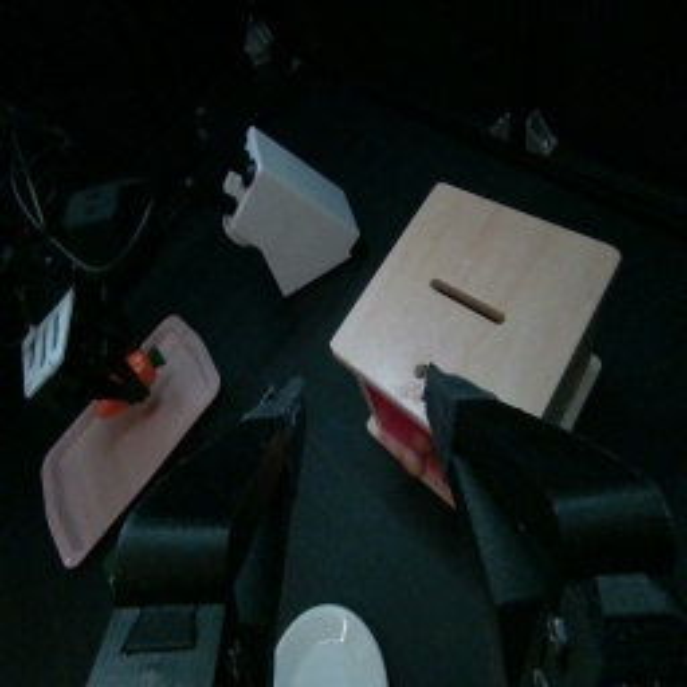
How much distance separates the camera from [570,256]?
0.316 meters

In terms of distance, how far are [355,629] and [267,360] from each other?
0.881ft

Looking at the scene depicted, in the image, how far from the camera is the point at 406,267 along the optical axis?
36.7 cm

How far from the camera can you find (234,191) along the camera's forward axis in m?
0.489

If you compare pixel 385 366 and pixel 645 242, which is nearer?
pixel 385 366

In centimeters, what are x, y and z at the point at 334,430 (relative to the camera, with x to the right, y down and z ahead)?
(-1.3, 7.4, 46.7)

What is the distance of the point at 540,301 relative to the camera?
307mm

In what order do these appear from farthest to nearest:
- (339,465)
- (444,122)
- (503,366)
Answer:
1. (444,122)
2. (339,465)
3. (503,366)

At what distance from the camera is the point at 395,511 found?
0.405 m

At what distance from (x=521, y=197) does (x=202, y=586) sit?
56.2cm

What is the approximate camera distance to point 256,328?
570 millimetres

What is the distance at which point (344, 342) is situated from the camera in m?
0.352

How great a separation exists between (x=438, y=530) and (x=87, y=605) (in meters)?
0.388

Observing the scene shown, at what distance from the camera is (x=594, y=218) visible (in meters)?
0.490

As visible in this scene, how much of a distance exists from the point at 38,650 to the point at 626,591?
588 mm

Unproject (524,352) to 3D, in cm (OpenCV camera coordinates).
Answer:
(12.5, 0.6, 29.4)

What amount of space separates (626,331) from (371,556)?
0.998ft

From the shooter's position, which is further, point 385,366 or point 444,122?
point 444,122

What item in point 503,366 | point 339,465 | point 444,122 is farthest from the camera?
point 444,122

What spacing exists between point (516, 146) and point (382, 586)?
0.448 metres

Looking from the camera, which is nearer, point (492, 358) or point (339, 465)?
point (492, 358)

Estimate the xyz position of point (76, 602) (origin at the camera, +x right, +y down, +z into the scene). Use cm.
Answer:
(-30.0, 21.8, 46.5)

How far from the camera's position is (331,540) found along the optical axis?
1.346 feet
